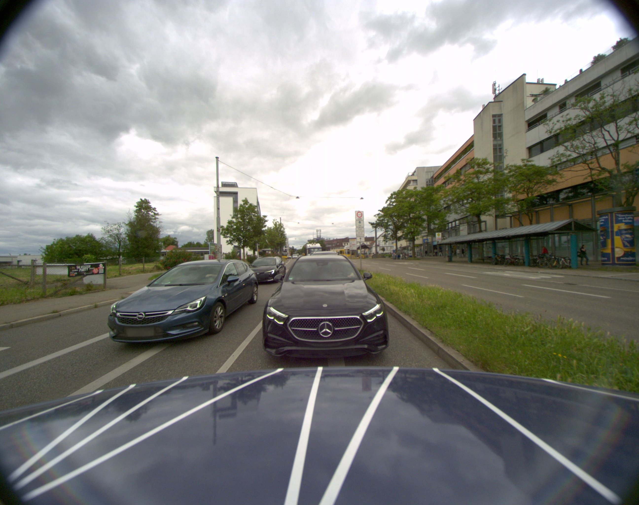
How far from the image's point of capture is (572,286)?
11.5 metres

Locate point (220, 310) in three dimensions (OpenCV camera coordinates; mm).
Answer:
(-2121, 1159, 4734)

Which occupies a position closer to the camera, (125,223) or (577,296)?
(577,296)

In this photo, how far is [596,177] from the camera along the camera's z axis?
18.9 meters

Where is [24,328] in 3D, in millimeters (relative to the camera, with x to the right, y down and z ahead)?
(-7274, 1804, 5506)

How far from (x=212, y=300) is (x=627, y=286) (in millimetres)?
18046

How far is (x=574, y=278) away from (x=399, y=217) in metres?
30.7

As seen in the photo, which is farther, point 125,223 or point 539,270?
point 125,223

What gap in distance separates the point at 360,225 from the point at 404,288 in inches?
284

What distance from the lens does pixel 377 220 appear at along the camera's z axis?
1593 inches

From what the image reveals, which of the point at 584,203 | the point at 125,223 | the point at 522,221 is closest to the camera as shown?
the point at 584,203

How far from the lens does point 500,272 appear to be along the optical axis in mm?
18062

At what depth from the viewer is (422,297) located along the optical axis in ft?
19.6

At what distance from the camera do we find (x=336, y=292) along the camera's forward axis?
12.9ft

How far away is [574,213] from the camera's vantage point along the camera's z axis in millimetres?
24247

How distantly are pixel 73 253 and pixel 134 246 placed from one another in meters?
9.53

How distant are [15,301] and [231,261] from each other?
1613 cm

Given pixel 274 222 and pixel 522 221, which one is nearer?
pixel 522 221

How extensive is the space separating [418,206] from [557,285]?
26503mm

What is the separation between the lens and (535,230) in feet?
59.9

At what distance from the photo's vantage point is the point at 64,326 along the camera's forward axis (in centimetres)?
579

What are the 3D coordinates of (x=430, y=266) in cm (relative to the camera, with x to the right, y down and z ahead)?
(1227, 132, 2509)

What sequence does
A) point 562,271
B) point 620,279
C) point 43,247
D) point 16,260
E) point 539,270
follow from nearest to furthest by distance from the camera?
point 620,279, point 562,271, point 539,270, point 43,247, point 16,260
